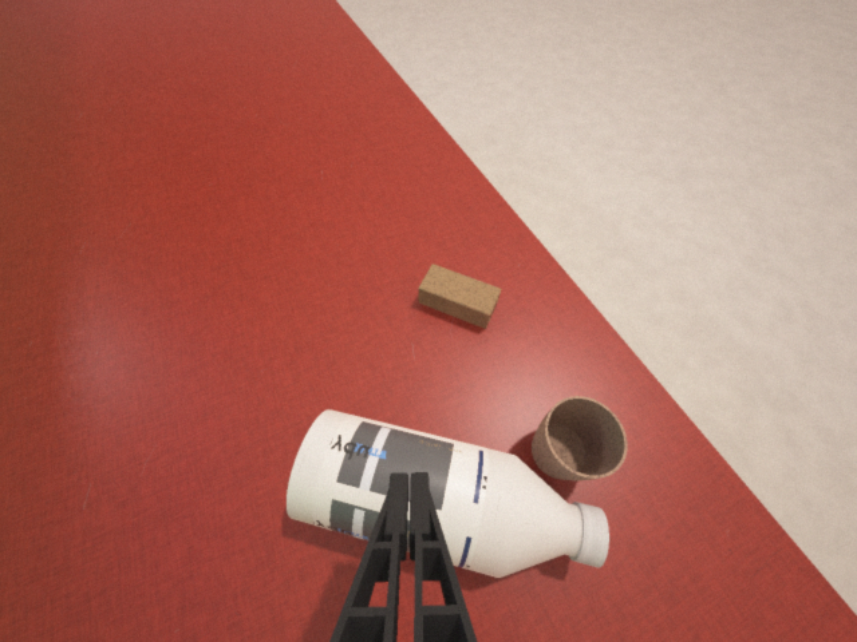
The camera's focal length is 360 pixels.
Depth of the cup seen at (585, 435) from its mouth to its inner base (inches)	1.9 in
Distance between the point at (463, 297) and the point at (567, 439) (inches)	5.1 in
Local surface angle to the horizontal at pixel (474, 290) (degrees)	0 degrees
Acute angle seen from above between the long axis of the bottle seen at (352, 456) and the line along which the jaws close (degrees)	14 degrees
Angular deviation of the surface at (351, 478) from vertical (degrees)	80 degrees
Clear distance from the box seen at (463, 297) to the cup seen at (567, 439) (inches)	3.4 in
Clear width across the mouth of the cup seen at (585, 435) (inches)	1.7 in
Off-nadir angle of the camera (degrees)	30 degrees
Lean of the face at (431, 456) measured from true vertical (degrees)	61 degrees
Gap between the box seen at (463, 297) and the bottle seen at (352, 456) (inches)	4.1 in
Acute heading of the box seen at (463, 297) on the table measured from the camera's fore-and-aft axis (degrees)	65 degrees
